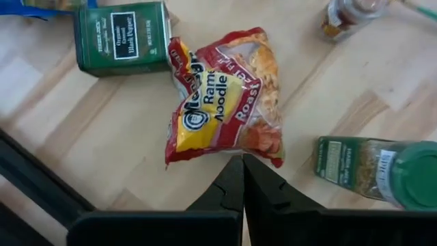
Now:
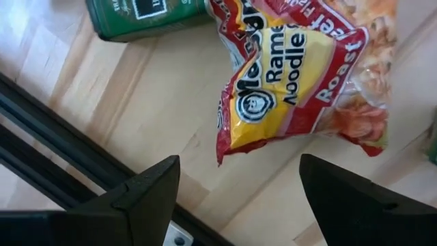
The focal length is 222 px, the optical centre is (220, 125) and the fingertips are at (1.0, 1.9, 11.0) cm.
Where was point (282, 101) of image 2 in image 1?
[214, 117]
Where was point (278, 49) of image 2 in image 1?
[211, 83]
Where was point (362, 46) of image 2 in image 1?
[260, 87]
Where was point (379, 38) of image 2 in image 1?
[269, 85]
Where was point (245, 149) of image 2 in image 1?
[187, 156]
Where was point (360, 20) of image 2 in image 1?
[259, 75]
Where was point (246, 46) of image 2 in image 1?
[192, 86]
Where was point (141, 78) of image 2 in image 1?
[105, 106]
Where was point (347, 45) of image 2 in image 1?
[251, 85]
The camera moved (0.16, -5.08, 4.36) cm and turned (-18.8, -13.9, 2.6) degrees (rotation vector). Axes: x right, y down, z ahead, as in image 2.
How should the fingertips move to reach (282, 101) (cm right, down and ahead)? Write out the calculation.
In image 1: (214, 117)
Lens distortion: small
Corrected for the turn = (214, 117) rotated by (18.8, 13.9, -2.6) degrees = (268, 38)
Disparity in y = 38 - 101 = -63 px
Pixels from centre = 38 - 125 = -87 px
Depth = (focal length * move down - pixels from centre * move ahead) / disparity = (222 * (-5.08) - (-87) * 4.36) / (-63) = (-1127.76 - (-379.32)) / (-63) = -748.44 / (-63) = 11.9 cm
Right of the camera = (x - centre x) * depth / focal length = (282 - 220) * 11.9 / 222 = 3.3 cm
Down from the camera = (y - centre y) * depth / focal length = (101 - 125) * 11.9 / 222 = -1.3 cm
From the fingertips = (right, down, depth) - fingertips = (3.3, -1.3, 11.9) - (1.0, 1.9, 11.0) = (2.3, -3.2, 0.9) cm
If I closed now, would that point be between the fingertips? no
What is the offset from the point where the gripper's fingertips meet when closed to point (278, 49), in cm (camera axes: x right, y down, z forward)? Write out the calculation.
In image 1: (211, 83)
Lens distortion: small
Corrected for the turn = (211, 83) rotated by (18.8, 13.9, -2.6) degrees = (264, -4)
Disparity in y = -4 - 49 = -53 px
Pixels from centre = -4 - 125 = -129 px
Depth = (focal length * move down - pixels from centre * move ahead) / disparity = (222 * (-5.08) - (-129) * 4.36) / (-53) = (-1127.76 - (-562.44)) / (-53) = -565.32 / (-53) = 10.7 cm
Right of the camera = (x - centre x) * depth / focal length = (278 - 220) * 10.7 / 222 = 2.8 cm
Down from the camera = (y - centre y) * depth / focal length = (49 - 125) * 10.7 / 222 = -3.7 cm
From the fingertips = (right, down, depth) - fingertips = (2.8, -3.7, 10.7) - (1.0, 1.9, 11.0) = (1.8, -5.6, -0.3) cm
If I closed now, would that point be between the fingertips? no
